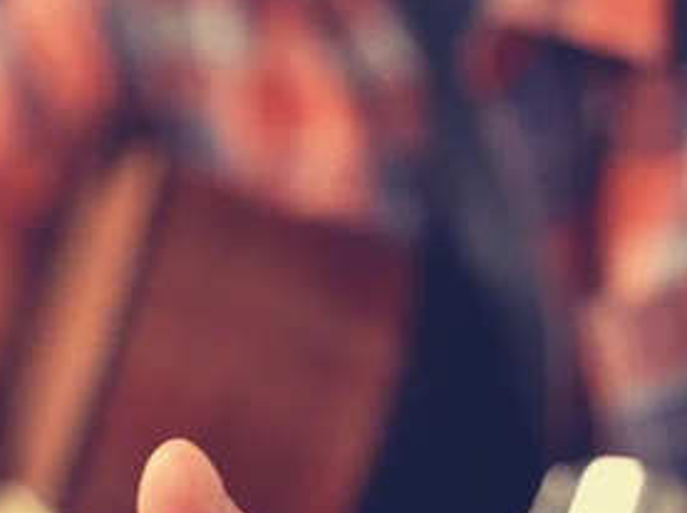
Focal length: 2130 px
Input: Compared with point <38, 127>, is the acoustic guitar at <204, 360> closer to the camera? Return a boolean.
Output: True
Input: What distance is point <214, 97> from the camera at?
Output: 800 mm
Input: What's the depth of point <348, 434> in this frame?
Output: 664 mm
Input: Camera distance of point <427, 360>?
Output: 687 mm
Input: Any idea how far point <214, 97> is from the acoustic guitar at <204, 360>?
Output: 158 mm
